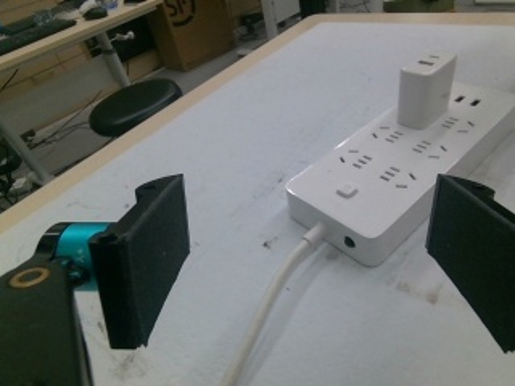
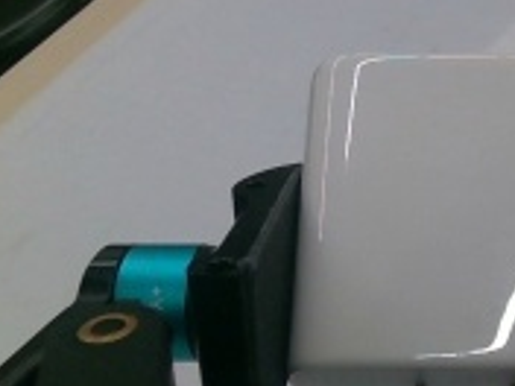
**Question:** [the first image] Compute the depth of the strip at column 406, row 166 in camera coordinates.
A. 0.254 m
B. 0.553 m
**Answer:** A.

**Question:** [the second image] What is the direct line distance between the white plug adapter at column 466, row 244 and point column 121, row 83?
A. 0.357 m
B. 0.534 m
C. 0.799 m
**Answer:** A.

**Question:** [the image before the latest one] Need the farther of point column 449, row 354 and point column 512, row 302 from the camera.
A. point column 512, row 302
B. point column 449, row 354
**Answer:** B.

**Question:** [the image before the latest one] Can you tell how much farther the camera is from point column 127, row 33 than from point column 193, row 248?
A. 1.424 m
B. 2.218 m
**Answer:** A.

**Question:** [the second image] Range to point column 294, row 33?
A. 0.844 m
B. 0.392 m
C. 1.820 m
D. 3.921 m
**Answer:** B.

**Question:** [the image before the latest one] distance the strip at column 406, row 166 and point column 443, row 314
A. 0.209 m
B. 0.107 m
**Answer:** B.

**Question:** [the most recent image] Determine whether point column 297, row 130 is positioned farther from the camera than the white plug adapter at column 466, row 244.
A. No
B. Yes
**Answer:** B.

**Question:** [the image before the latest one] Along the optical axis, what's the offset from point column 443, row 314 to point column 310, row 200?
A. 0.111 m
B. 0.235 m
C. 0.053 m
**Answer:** C.

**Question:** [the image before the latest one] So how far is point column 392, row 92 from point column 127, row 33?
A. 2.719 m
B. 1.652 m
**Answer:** B.

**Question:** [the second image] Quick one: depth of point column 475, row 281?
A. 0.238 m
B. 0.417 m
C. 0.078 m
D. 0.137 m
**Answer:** C.

